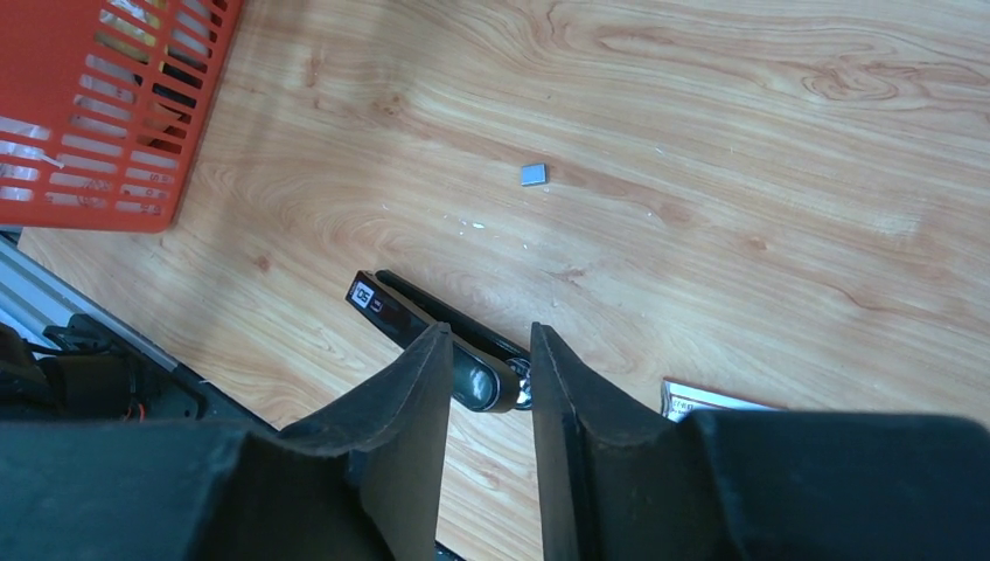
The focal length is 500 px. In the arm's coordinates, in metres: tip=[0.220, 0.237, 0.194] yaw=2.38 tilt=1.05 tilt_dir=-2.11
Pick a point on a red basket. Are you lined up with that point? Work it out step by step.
Red basket: pixel (111, 63)
Where the gripper would land if it went straight down: (588, 340)
Error right in the image ~ -0.330 m
Error up in the image ~ 0.204 m
Image right, in the arm's axes = (cos(yaw), sin(yaw)) = (cos(2.38), sin(2.38)) = (-0.724, 0.690)
Image up, in the arm's axes = (-sin(yaw), cos(yaw)) = (-0.690, -0.724)
Move = error right * image right + error up * image up = -0.330 * (-0.724, 0.690) + 0.204 * (-0.690, -0.724) = (0.098, -0.375) m
Target = tip + move = (0.220, 0.237) + (0.098, -0.375) = (0.318, -0.138) m
Length of the move = sqrt(0.098**2 + (-0.375)**2) = 0.388 m
Lined up (within 0.02 m)? 0.388 >= 0.02, so no
